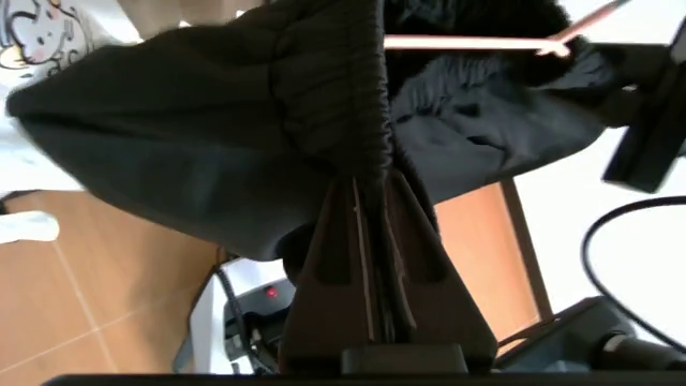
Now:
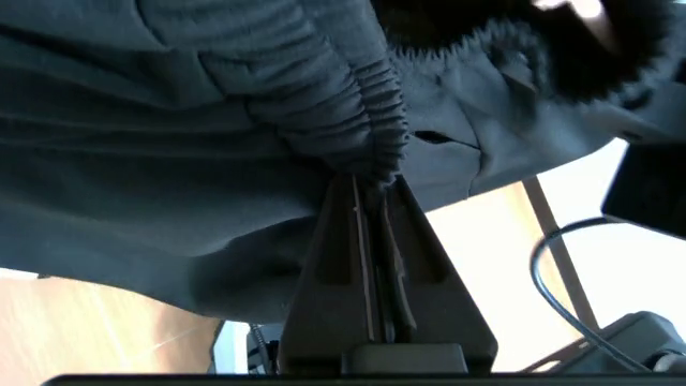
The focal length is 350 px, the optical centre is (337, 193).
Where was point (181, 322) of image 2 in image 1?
[157, 288]
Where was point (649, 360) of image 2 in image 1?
[600, 340]
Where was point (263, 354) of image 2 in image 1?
[238, 325]
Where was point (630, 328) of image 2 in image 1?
[586, 312]
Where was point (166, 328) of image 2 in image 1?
[140, 294]
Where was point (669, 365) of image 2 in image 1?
[618, 343]
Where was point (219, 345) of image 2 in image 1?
[196, 315]
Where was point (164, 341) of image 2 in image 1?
[137, 308]
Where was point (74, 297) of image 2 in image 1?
[42, 263]
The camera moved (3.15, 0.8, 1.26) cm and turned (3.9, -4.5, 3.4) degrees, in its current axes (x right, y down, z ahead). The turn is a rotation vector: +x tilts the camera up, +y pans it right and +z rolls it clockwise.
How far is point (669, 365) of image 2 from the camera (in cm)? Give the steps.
In image 1: (618, 343)
Lens distortion: small
With the camera's turn undone = (618, 343) rotated by (-3.9, 4.5, -3.4) degrees = (687, 365)
Parallax in x = 687 − 669 = 18 px
Pixels from centre = 687 − 337 = 350 px
Depth = (focal length × move right − pixels from centre × move ahead) ÷ parallax = (350 × 3.15 − 350 × 1.26) ÷ 18 = (1102.5 − 441) ÷ 18 = 661.5 ÷ 18 = 36.8 cm
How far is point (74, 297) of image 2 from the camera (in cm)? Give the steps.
In image 1: (42, 263)
Lens distortion: small
With the camera's turn undone = (42, 263) rotated by (-3.9, 4.5, -3.4) degrees = (87, 299)
Parallax in x = 87 − 74 = 13 px
Pixels from centre = 87 − 337 = -250 px
Depth = (focal length × move right − pixels from centre × move ahead) ÷ parallax = (350 × 3.15 − (-250) × 1.26) ÷ 13 = (1102.5 − (-315)) ÷ 13 = 1417.5 ÷ 13 = 109.0 cm
